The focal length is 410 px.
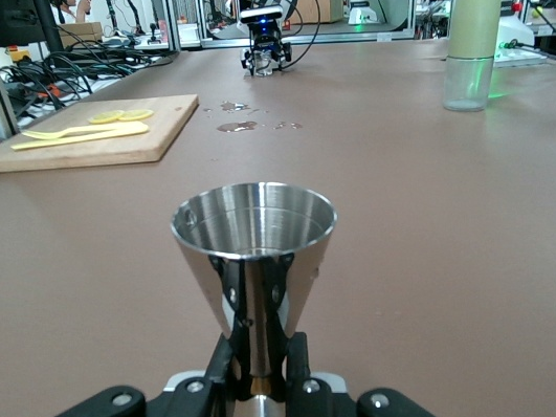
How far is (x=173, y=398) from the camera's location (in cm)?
11.4

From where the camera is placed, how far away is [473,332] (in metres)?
0.228

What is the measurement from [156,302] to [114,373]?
0.058m

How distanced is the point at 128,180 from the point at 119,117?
24.0cm

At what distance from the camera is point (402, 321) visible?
240 millimetres

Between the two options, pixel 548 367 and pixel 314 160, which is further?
pixel 314 160

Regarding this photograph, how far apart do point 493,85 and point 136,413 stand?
0.904 m

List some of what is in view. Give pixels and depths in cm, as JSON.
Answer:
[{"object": "jigger", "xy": [253, 256], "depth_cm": 10.2}]

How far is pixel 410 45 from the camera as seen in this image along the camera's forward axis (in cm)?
154.3

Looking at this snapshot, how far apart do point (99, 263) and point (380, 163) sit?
1.019ft

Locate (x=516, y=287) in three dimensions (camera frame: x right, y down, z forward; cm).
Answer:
(15.6, 5.2, 25.9)

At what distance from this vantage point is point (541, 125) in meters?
0.559

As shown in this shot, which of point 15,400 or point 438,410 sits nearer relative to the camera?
point 438,410

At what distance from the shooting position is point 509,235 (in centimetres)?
31.4

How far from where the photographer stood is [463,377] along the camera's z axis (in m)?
0.201

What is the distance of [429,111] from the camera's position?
65.7cm

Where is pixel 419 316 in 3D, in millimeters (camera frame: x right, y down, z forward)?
(85, 65, 242)

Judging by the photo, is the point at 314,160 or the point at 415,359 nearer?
the point at 415,359
